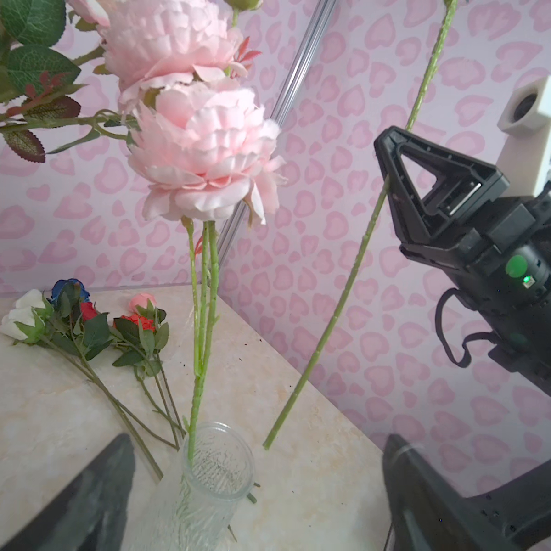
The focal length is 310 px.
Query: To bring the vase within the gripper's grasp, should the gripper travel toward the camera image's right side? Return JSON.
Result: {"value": "no"}
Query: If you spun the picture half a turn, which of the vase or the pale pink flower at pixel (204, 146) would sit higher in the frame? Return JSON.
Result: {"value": "the vase"}
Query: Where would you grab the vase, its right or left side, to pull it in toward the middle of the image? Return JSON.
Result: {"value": "right"}
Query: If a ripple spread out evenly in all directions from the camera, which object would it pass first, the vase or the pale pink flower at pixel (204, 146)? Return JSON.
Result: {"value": "the pale pink flower"}
